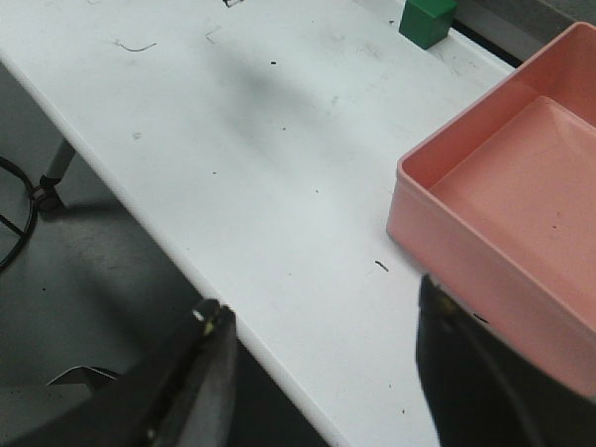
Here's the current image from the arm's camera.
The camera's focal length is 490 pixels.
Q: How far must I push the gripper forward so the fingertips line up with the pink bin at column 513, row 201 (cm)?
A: 37.6 centimetres
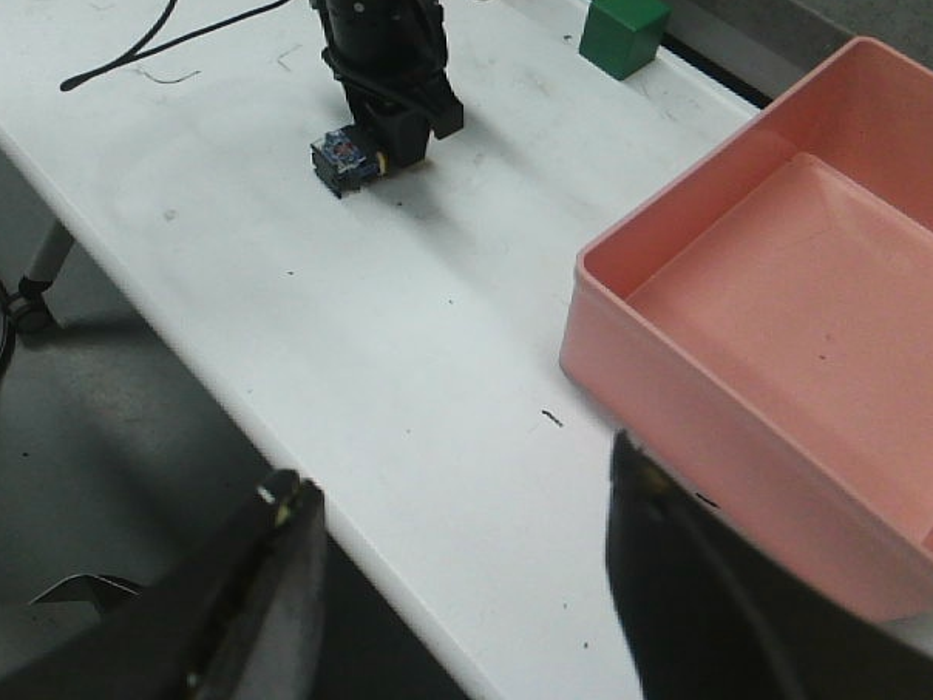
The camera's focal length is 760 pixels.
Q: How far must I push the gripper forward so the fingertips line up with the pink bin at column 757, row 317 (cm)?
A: 37.4 centimetres
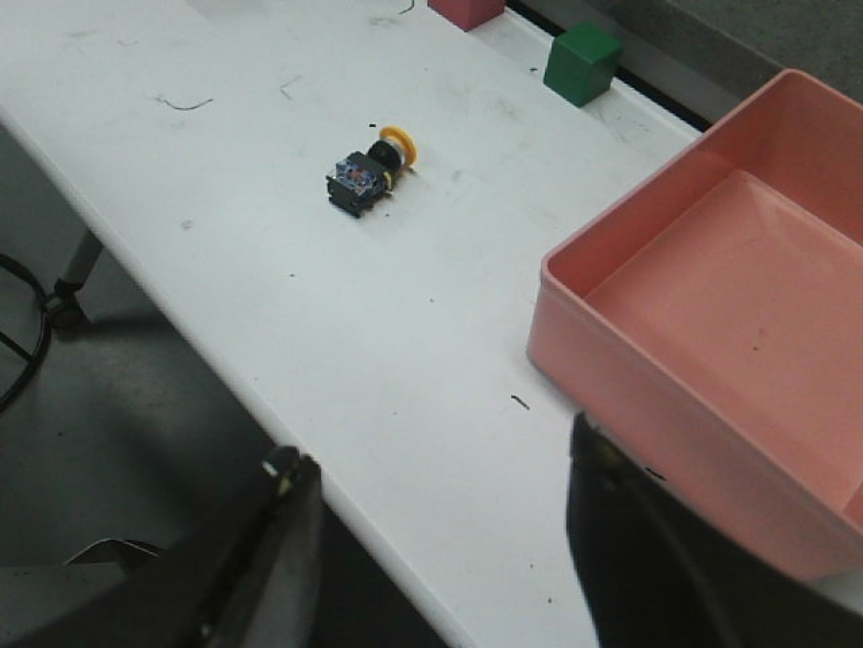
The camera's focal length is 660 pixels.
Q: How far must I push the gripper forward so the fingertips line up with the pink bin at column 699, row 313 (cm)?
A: 37.5 centimetres
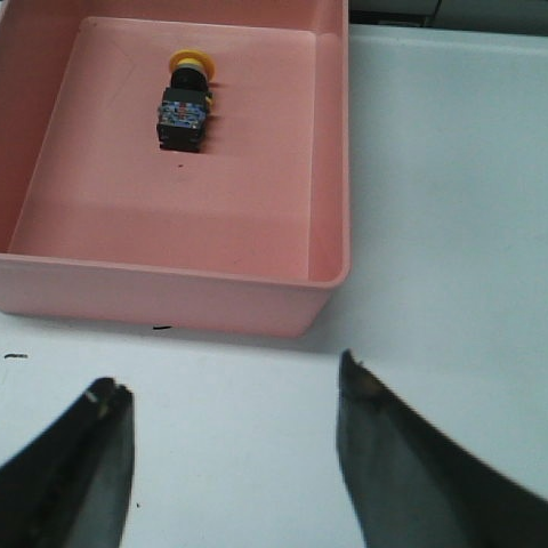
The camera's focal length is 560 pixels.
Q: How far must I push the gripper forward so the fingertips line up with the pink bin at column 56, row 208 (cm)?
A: 31.2 centimetres
